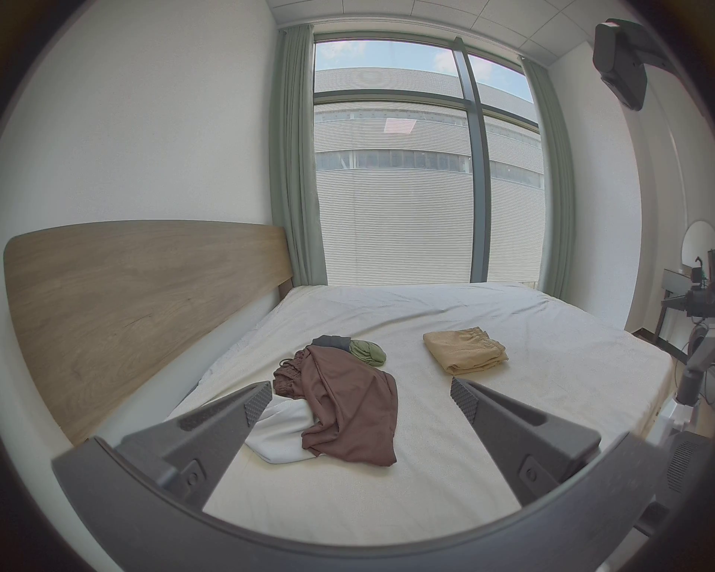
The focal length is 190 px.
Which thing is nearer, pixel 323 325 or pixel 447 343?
pixel 447 343

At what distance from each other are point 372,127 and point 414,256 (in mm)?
1167

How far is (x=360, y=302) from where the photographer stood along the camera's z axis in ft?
3.67

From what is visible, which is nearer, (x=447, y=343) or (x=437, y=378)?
(x=437, y=378)

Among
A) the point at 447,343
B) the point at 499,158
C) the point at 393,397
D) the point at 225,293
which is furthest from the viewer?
the point at 499,158

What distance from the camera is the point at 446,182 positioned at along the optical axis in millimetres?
1439

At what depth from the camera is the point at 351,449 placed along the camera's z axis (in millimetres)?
291

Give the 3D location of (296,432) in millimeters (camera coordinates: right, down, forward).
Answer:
(-119, 286, 313)

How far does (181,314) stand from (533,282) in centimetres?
251.3

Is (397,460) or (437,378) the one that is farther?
(437,378)

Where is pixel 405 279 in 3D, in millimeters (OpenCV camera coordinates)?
(413, -62, 1621)

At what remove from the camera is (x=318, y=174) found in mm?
1427

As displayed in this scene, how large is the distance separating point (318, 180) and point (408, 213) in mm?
785

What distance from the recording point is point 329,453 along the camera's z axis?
0.930 feet

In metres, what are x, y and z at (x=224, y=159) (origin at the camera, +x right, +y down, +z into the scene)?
(-0.657, -0.627, 0.723)

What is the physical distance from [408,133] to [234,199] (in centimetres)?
145.7

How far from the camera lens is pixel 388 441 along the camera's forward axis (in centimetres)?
30.8

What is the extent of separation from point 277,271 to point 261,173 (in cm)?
69.7

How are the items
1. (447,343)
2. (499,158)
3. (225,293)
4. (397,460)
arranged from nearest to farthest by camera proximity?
(397,460), (447,343), (225,293), (499,158)

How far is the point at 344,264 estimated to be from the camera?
1580 mm

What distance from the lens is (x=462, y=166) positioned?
1.40 m

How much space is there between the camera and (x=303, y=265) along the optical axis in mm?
1452

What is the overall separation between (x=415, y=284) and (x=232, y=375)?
4.381 ft
